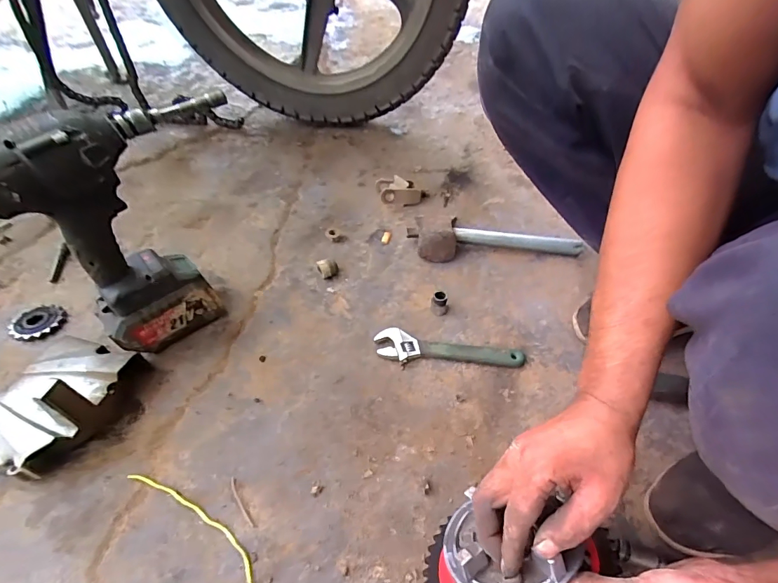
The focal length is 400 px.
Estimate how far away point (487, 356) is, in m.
0.529
